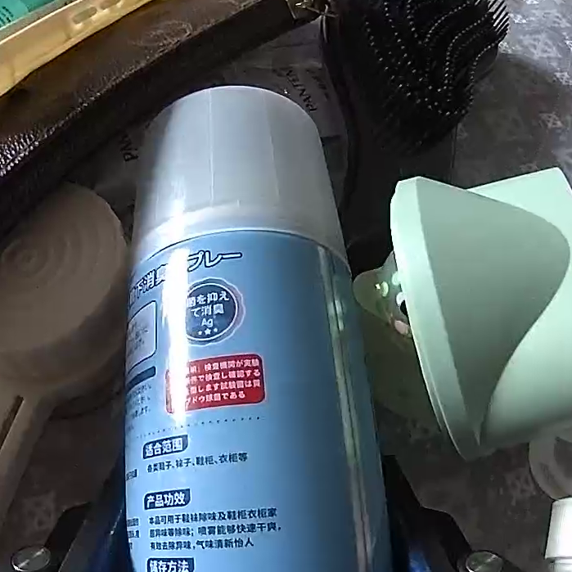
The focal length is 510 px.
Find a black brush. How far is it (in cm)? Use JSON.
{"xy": [424, 34], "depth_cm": 14.7}
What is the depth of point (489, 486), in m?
0.11
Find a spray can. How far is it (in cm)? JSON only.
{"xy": [244, 435], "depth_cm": 7.8}
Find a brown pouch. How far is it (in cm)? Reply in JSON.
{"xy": [88, 92], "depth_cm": 10.6}
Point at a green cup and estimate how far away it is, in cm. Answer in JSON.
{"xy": [506, 313], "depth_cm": 8.7}
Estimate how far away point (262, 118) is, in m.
0.11
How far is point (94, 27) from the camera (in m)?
0.12
